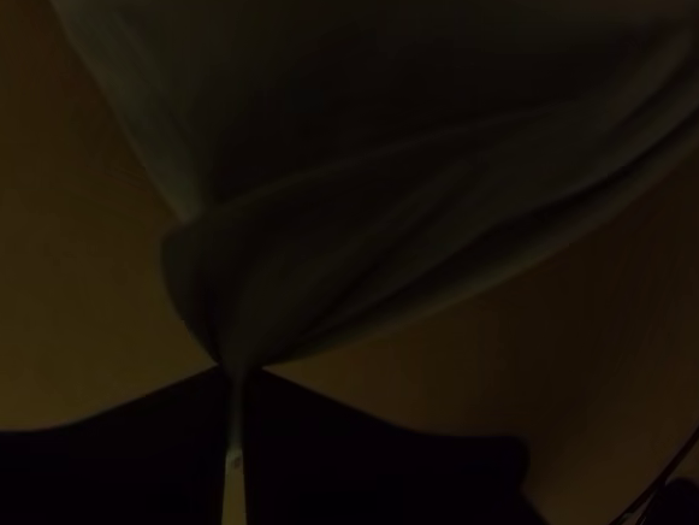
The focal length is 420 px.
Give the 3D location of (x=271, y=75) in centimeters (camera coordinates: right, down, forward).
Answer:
(-2.4, -6.5, 13.2)

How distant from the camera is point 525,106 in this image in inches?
5.96

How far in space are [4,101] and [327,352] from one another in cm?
17.2

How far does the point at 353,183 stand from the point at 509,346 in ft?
0.335

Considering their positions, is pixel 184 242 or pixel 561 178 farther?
pixel 561 178

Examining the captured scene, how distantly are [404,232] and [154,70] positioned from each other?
10.9 centimetres

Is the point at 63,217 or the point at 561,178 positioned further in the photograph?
the point at 561,178

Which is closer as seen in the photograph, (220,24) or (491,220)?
(220,24)

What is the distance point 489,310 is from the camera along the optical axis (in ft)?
0.562

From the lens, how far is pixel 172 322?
0.146 m

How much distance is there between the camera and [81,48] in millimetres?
124

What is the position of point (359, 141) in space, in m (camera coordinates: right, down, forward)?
(0.005, -0.042, 0.141)

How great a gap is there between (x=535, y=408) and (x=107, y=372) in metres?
0.199

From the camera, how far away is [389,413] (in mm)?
169

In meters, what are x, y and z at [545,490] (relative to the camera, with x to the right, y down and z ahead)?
(0.124, 0.127, 0.197)

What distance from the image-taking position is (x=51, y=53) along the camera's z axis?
0.122 meters

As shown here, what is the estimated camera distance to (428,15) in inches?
5.47

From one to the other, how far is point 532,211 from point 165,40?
15.6 cm

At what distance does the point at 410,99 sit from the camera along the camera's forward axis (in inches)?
5.60

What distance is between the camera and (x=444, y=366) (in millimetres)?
171

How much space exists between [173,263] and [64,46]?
104 millimetres
